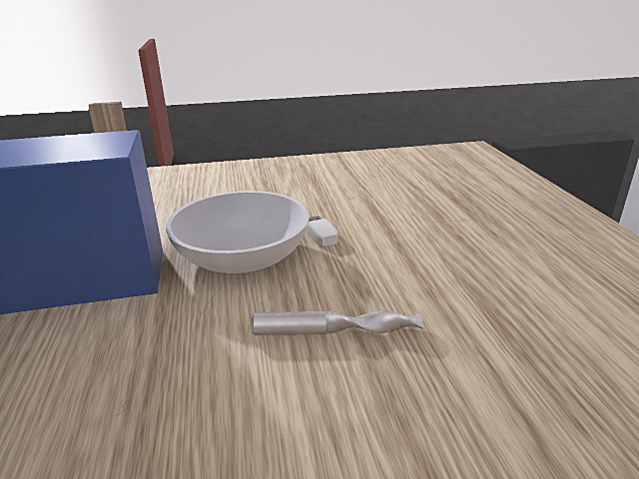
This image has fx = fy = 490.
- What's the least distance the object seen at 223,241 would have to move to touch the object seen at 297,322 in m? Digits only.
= 0.04
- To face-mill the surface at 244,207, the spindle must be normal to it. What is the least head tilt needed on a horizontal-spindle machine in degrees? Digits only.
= 28
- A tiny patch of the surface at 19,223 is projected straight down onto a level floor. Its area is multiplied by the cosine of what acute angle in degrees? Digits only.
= 90
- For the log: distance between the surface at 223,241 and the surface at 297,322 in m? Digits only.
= 0.12
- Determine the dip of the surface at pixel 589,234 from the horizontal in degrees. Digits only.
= 0
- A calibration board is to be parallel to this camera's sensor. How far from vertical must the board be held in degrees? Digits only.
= 28
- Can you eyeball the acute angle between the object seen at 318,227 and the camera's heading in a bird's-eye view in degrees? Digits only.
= 21
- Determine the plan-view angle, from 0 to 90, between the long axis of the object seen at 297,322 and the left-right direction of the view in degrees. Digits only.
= 0
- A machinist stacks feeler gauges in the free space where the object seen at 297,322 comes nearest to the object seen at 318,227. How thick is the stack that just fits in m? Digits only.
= 0.09
